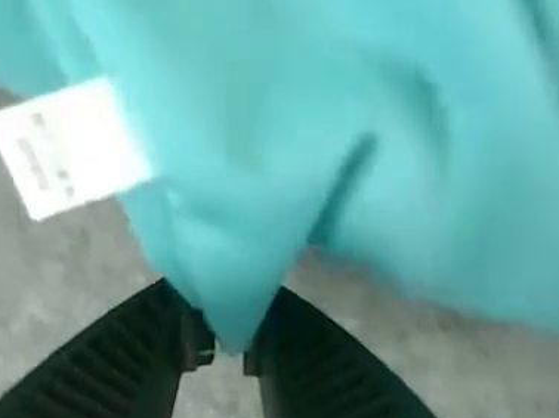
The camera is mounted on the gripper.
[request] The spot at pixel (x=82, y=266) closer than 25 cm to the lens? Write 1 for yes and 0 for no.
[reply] 1
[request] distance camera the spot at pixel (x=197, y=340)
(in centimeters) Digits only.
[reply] 11.8
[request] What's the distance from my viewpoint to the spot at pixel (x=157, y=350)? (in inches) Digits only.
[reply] 4.2
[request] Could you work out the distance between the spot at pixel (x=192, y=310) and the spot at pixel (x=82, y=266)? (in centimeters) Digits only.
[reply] 3.9
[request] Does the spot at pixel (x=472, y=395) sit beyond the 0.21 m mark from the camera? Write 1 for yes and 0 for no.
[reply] 0
